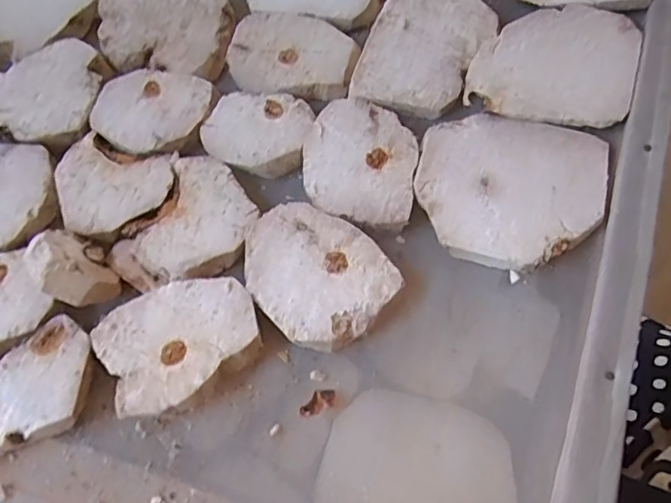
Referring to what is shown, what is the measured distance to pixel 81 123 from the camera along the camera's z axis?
34.1 centimetres

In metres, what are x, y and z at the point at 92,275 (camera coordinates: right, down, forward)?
(-0.119, 0.012, 0.286)

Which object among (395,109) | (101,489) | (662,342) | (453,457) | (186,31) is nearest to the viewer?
(101,489)

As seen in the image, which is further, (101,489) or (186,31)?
(186,31)

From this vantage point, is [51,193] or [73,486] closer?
[73,486]

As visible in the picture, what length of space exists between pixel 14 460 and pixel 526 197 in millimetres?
271

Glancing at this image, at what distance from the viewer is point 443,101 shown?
1.029 feet

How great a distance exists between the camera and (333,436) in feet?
0.94

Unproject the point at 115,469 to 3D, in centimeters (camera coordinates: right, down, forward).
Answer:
(-9.8, 9.7, 25.9)

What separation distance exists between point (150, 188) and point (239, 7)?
0.464 ft

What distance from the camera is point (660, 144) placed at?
0.896 feet

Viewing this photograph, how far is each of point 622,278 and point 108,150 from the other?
285 mm

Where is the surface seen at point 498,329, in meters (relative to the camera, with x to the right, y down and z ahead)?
(0.090, 0.043, 0.303)

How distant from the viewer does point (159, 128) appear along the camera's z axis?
333 mm

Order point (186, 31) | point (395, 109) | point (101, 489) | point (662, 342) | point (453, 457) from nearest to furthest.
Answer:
point (101, 489), point (453, 457), point (395, 109), point (186, 31), point (662, 342)

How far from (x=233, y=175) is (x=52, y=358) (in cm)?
12.6

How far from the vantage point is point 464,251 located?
273 millimetres

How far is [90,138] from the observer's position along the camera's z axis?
337 mm

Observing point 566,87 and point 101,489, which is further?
point 566,87

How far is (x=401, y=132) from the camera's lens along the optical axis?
30.9 centimetres

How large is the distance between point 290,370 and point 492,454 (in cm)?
11.2

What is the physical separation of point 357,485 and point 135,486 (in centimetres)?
10.1

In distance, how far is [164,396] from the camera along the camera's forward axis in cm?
26.0
